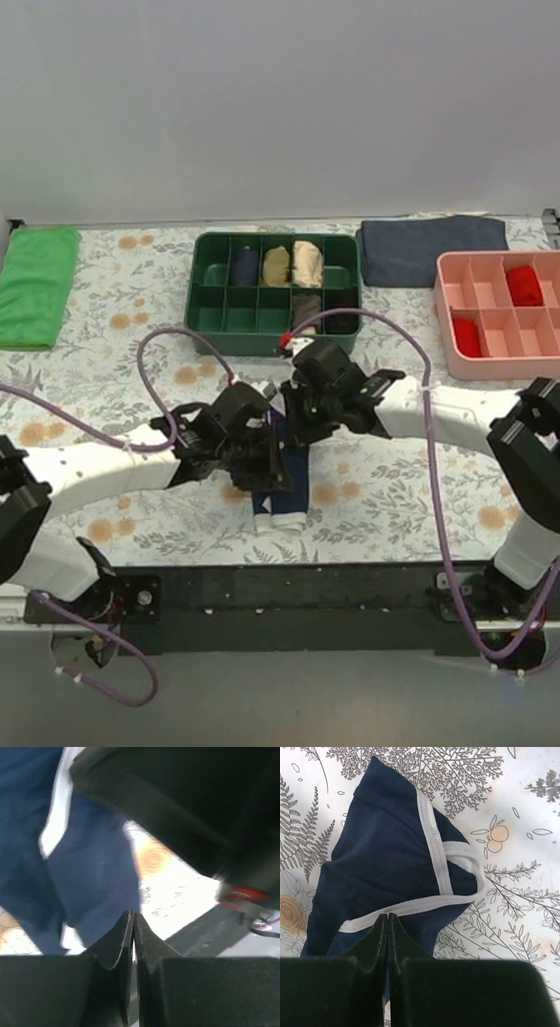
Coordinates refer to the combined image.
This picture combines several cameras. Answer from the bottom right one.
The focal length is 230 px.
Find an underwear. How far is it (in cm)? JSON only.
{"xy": [384, 863], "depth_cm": 15.5}
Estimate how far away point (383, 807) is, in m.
0.147
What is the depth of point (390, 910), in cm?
15.8
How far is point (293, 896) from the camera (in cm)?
21.1
